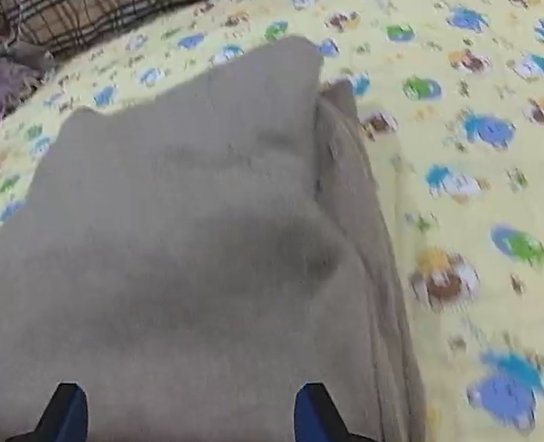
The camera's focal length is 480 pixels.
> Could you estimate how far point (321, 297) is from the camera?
17.2 centimetres
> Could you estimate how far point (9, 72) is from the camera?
61.3 centimetres
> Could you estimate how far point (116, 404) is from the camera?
16.0 centimetres
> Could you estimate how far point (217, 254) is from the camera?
18.7 centimetres
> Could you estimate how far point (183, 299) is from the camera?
18.1 centimetres
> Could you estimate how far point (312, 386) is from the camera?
11.2 centimetres
